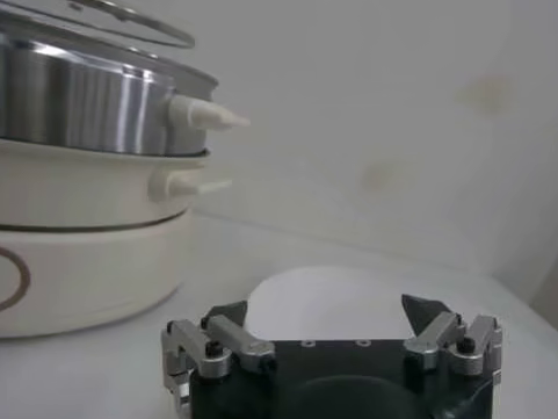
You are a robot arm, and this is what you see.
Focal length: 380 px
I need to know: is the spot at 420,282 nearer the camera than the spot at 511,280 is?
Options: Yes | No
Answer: Yes
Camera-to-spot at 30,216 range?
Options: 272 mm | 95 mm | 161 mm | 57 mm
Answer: 272 mm
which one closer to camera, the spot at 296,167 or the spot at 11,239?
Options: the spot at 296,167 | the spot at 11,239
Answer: the spot at 11,239
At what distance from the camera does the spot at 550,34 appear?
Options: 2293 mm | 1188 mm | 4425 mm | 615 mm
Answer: 615 mm
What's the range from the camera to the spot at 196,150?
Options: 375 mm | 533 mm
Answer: 375 mm
